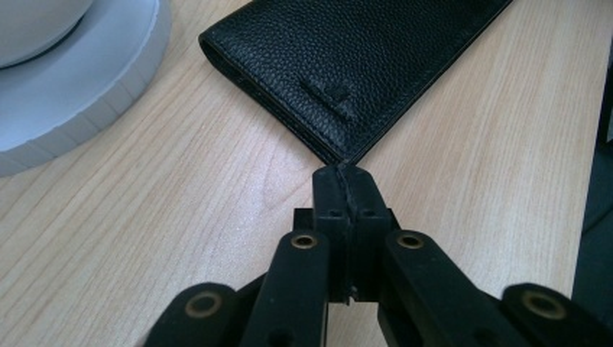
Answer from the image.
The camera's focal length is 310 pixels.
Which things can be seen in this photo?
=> A black leather wallet, a round light grey object with a ridged edge, a light wood-grain tabletop and the black gripper are in view.
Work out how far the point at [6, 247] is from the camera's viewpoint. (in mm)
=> 119 millimetres
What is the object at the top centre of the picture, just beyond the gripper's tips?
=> It is a black leather wallet.
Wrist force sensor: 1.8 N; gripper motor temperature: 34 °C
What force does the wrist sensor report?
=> The wrist sensor reports a force of 1.8 N.
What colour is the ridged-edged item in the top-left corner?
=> Light bluish grey
